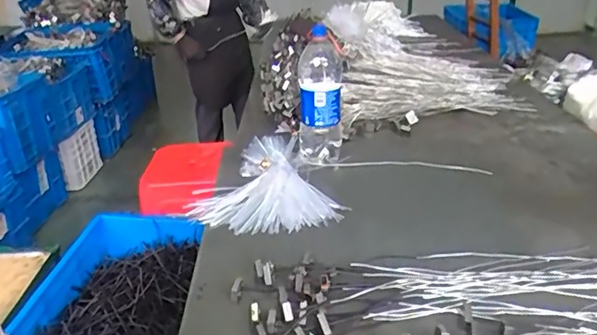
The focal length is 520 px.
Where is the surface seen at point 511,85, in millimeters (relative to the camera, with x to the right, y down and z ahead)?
(780, -301, 1901)

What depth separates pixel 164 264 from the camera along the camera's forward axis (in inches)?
52.55

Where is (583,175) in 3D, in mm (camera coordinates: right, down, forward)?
(655, 18, 1194)

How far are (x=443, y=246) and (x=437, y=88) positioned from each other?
0.860 meters

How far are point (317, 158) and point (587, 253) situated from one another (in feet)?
2.143

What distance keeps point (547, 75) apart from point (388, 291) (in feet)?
5.209

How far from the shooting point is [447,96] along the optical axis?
162.1 cm

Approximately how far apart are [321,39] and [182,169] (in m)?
0.653

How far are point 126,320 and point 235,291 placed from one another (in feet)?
1.504

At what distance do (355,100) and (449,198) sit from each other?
524 millimetres

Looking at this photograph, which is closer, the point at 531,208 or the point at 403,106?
the point at 531,208

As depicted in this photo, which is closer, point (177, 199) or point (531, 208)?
point (531, 208)

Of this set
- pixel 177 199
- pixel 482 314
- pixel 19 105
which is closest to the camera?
pixel 482 314

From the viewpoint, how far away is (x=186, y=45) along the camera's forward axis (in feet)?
7.667

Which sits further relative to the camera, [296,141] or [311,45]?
[296,141]

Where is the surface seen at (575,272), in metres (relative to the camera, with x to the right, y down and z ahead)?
(0.459, 0.174, 0.860)

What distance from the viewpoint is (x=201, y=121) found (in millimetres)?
2733

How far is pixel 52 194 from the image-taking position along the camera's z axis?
2563mm

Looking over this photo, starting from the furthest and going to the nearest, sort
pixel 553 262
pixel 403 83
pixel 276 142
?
pixel 403 83
pixel 276 142
pixel 553 262

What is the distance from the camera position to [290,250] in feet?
3.187

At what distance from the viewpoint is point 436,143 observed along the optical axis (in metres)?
1.461

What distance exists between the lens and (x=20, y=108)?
2.365m

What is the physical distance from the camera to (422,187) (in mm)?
1267
